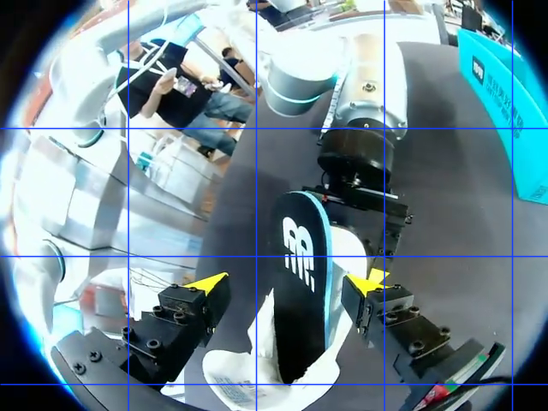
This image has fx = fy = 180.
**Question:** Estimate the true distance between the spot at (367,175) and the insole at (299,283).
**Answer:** Somewhere around 4.2 inches.

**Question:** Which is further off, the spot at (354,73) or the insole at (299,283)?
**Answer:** I think the spot at (354,73).

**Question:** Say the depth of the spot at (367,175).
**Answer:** 5.5 inches from the camera.

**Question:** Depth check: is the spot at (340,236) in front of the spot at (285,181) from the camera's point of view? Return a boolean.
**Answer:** True

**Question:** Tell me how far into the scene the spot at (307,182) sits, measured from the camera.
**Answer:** The depth is 12.0 inches.

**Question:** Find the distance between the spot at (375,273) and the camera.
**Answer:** Roughly 6.4 inches.

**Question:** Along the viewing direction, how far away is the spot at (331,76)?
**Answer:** Its depth is about 7.6 inches.

